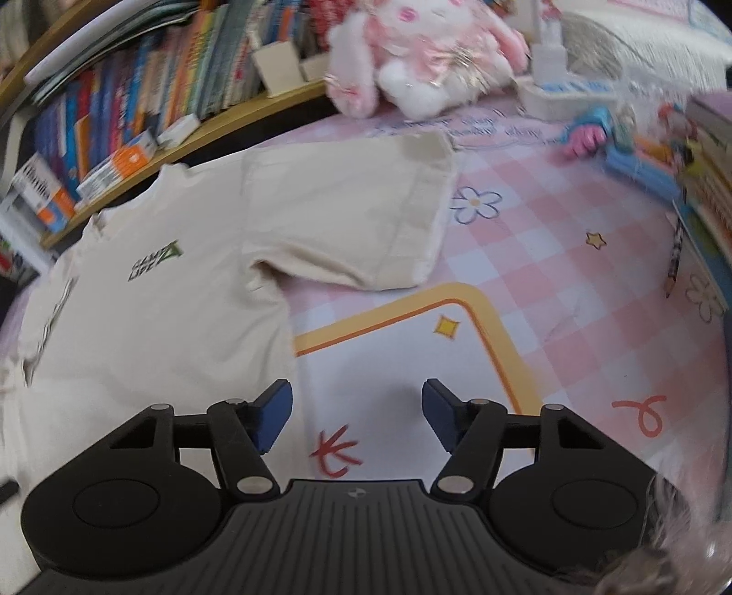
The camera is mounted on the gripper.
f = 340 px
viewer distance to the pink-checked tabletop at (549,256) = 0.191 m
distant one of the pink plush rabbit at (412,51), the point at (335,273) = the pink plush rabbit at (412,51)
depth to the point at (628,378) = 0.135 m
